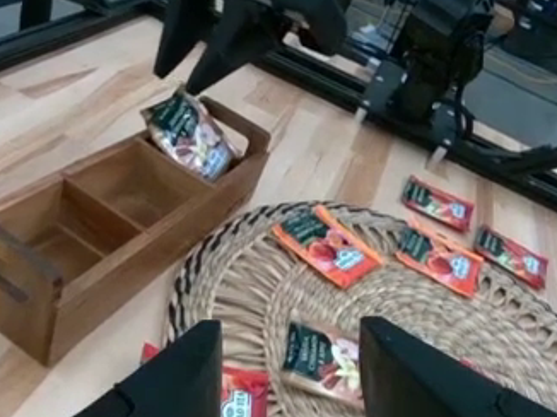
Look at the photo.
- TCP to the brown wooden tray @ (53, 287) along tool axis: 14cm
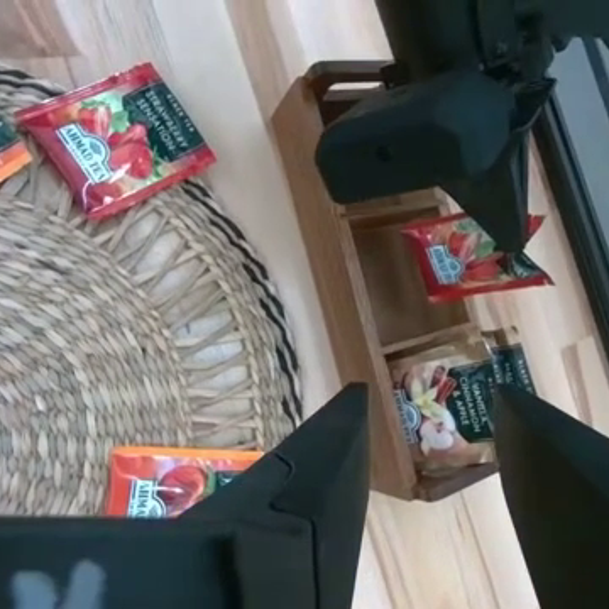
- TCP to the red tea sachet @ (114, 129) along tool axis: 20cm
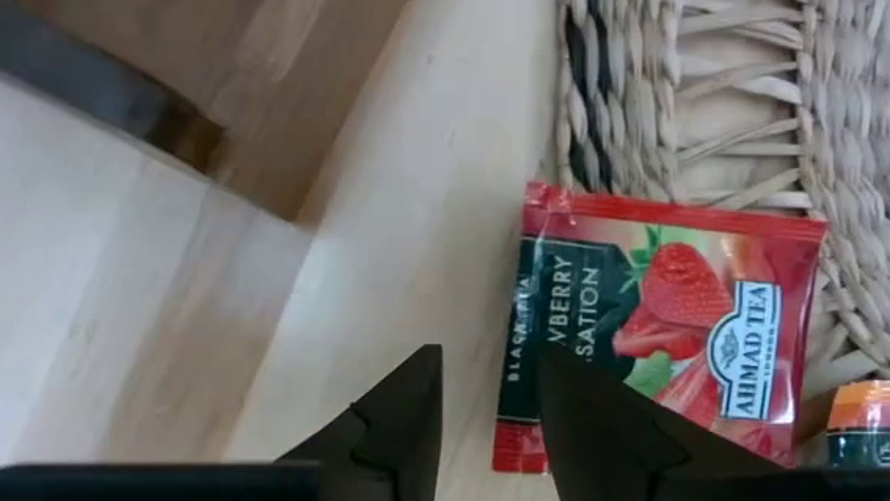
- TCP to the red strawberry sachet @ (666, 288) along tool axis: 1cm
